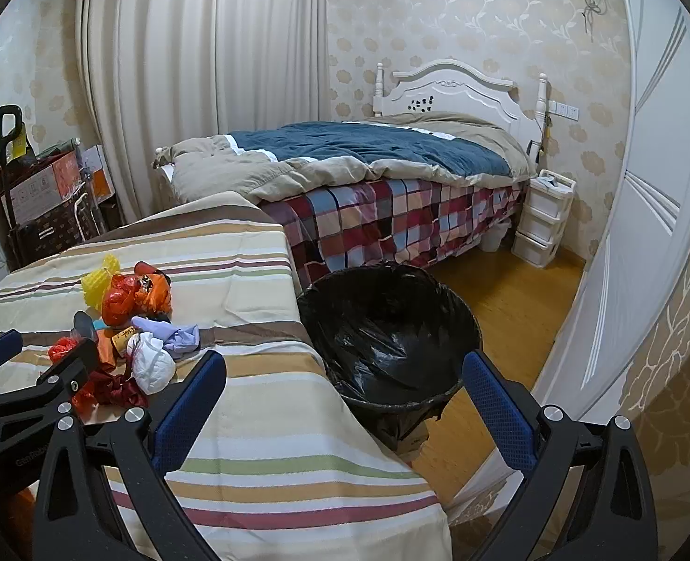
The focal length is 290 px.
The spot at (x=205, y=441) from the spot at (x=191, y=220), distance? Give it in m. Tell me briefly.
Measured in 3D, the distance from the spot at (x=205, y=441) to the spot at (x=191, y=220) is 0.39 metres.
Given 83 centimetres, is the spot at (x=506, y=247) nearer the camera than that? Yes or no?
No
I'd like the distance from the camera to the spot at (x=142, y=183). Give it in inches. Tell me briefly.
The distance between the lens and the spot at (x=142, y=183) is 61 inches.
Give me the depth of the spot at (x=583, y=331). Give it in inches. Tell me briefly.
The range from the camera to the spot at (x=583, y=331) is 19 inches.
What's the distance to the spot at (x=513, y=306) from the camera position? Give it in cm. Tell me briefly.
The camera is separated from the spot at (x=513, y=306) by 124 centimetres.
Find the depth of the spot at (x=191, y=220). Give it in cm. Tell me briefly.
In this image, the depth of the spot at (x=191, y=220) is roughly 44 centimetres.
